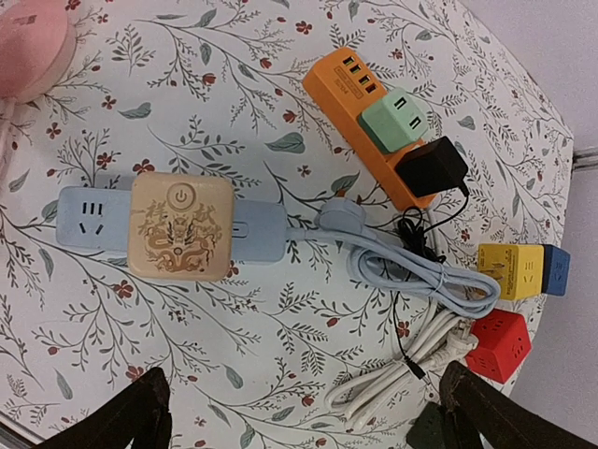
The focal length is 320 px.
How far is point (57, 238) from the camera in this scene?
0.600 feet

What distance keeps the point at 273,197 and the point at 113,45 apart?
0.664ft

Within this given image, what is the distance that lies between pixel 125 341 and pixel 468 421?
0.797 ft

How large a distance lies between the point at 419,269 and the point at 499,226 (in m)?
0.174

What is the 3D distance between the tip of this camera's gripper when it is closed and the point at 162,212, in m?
0.110

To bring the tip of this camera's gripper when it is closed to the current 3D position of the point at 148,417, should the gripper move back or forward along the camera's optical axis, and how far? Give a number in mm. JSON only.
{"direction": "back", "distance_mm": 17}

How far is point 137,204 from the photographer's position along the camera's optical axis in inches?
5.91

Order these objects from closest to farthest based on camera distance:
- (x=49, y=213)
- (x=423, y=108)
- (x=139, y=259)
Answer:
(x=139, y=259) < (x=49, y=213) < (x=423, y=108)

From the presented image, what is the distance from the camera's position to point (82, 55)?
0.210m

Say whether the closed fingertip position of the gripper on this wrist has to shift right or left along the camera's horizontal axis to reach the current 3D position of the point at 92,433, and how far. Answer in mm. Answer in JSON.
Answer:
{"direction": "left", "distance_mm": 50}

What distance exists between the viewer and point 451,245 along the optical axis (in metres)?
0.318

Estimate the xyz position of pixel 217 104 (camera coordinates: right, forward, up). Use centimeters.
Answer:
(-6.9, 24.8, 9.9)

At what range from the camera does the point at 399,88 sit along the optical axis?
0.213 m

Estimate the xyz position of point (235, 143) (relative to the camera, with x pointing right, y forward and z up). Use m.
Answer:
(-0.053, 0.252, 0.065)

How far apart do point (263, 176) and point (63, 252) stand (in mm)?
179

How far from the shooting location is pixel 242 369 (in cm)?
24.8

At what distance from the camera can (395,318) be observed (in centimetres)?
29.3

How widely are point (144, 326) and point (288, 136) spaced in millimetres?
198

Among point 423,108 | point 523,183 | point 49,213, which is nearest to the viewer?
point 49,213

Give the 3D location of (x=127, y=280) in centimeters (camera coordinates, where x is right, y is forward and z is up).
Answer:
(-13.5, 22.3, -4.5)

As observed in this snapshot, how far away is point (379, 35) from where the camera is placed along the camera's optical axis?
30.0cm

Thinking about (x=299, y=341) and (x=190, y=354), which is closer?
(x=190, y=354)

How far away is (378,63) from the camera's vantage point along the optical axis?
0.975ft

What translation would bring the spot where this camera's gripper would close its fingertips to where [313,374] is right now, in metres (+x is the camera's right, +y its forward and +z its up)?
(0.011, 0.173, -0.084)

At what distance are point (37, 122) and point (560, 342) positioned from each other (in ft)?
2.377

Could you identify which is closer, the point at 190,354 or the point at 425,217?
the point at 190,354

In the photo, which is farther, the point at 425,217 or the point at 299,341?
the point at 425,217
